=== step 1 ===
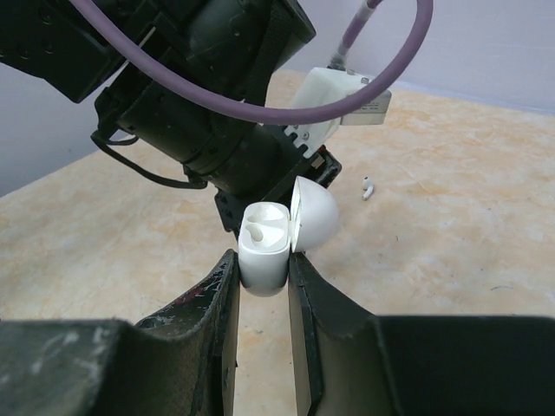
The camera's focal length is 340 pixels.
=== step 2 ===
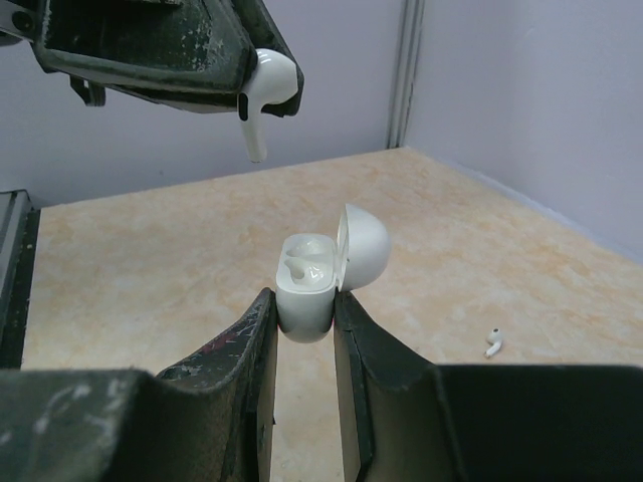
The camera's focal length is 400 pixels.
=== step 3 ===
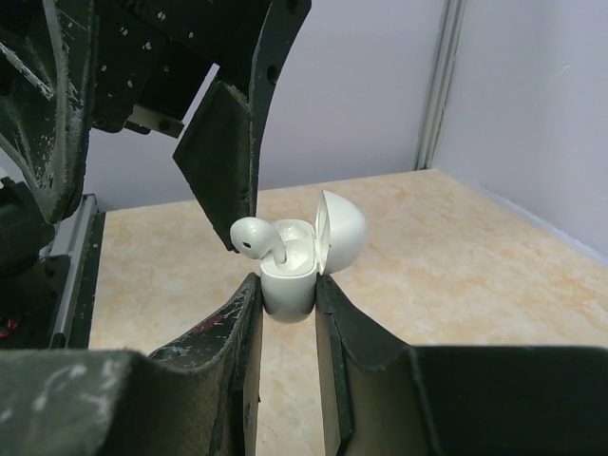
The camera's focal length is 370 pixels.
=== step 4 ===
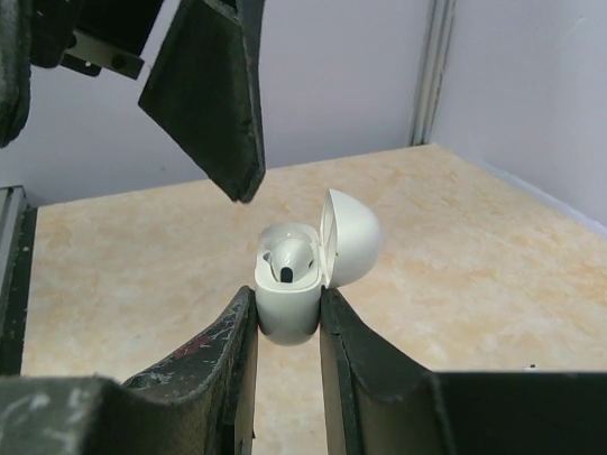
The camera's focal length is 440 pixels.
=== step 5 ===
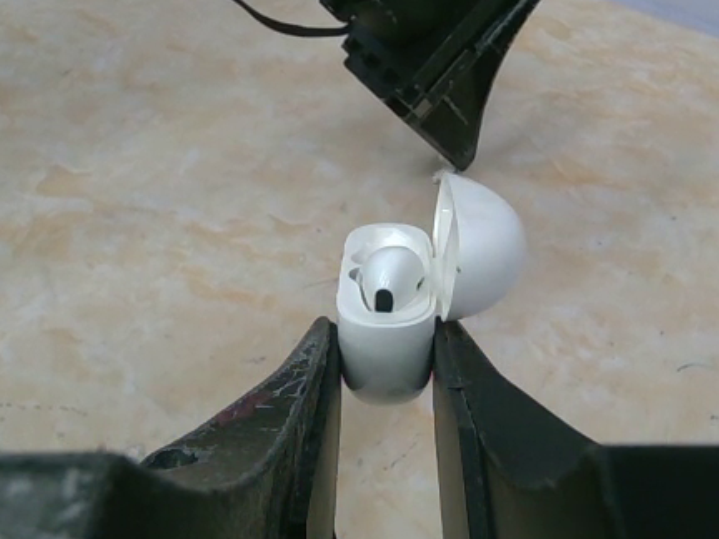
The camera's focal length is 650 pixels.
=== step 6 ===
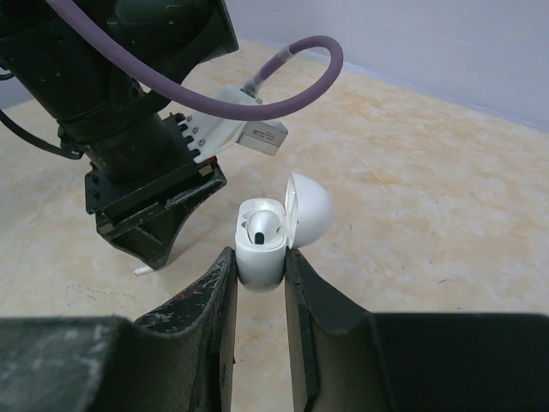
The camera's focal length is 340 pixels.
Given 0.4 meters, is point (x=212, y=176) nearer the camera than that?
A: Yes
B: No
A
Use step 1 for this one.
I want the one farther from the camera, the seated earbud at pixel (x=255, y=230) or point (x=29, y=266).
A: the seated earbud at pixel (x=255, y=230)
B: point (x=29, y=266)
B
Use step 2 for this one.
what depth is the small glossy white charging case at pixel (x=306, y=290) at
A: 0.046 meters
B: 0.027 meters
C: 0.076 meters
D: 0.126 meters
D
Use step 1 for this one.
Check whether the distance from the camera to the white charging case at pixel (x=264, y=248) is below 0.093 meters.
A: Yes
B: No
B
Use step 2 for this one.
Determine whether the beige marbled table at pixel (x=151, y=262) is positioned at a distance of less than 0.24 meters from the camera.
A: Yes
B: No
B
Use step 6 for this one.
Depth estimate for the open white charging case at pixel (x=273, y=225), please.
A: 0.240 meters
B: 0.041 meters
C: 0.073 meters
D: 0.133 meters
D
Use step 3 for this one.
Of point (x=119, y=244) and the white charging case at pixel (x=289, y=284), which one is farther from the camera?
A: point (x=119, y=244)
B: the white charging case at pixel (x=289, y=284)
A
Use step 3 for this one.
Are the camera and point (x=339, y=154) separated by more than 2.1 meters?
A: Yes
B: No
B
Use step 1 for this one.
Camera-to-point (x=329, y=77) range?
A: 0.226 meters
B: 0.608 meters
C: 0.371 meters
A
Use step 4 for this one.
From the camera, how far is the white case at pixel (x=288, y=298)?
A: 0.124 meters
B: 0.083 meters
A
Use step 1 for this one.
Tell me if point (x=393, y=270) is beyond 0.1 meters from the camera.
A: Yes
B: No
A
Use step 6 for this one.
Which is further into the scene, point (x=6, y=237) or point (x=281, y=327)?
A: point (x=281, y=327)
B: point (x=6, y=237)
B
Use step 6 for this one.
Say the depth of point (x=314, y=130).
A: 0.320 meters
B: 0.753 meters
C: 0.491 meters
C
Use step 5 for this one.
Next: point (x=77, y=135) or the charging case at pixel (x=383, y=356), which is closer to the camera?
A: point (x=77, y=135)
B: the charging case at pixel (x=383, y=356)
B
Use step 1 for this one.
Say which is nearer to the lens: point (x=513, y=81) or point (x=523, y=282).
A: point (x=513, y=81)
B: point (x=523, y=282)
B
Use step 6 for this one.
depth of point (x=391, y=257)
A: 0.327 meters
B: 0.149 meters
A
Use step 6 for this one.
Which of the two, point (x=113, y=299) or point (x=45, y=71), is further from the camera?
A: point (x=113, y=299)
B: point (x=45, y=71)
A
